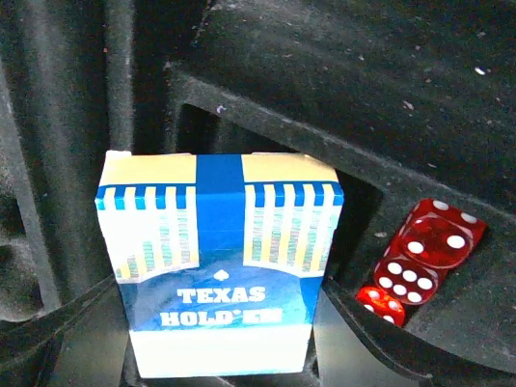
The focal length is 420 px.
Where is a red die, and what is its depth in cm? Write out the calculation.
Pixel: (437, 238)
Edges: (405, 223), (468, 254)
Apparent size = √((468 - 405)² + (254 - 223)²) = 70 px
True size ≈ 1.8 cm
Depth = focal length × true size / apparent size = 420 × 1.8 / 70 = 10.8 cm
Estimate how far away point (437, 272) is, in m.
0.12
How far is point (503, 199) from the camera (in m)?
0.10
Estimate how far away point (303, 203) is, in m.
0.11
